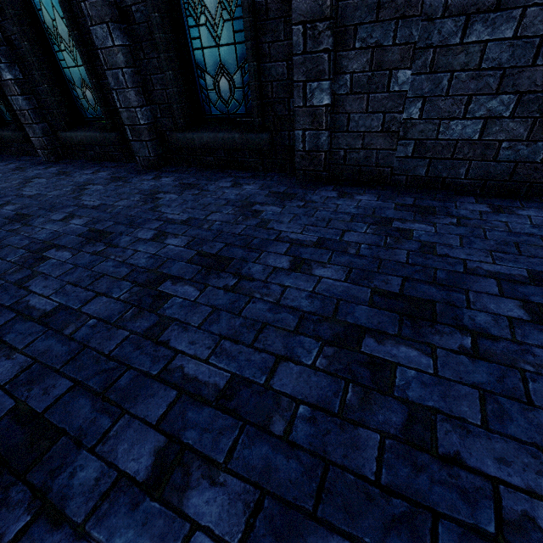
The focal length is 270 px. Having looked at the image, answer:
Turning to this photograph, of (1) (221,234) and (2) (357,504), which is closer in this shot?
(2) (357,504)

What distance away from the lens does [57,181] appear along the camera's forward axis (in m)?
4.66

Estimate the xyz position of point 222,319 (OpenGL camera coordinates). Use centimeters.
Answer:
(-31, -31, -175)

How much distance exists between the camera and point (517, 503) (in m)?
0.94

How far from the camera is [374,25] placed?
2572 millimetres

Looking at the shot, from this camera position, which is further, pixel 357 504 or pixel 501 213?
pixel 501 213

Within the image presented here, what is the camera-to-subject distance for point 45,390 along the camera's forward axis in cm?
143

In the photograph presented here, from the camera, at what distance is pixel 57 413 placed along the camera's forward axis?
1.33m

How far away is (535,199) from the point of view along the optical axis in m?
2.73

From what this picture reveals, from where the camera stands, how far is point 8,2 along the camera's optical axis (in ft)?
14.2

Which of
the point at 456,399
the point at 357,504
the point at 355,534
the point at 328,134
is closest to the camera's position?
the point at 355,534

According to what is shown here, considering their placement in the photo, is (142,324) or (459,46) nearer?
(142,324)

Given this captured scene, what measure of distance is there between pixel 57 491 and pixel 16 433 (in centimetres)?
41

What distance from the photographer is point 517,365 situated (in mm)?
1342

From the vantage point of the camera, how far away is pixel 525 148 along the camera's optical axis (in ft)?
8.57

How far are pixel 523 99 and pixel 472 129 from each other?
398 millimetres

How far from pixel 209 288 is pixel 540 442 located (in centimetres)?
188

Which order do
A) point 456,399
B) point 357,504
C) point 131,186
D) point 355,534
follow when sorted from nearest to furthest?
point 355,534, point 357,504, point 456,399, point 131,186

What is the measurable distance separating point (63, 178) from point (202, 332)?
490 cm

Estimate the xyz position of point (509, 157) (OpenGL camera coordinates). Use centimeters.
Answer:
(237, 114, -270)

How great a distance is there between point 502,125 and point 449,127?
440mm

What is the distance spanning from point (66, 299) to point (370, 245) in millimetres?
2426

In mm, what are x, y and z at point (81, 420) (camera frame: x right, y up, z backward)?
(-906, -709, -1292)
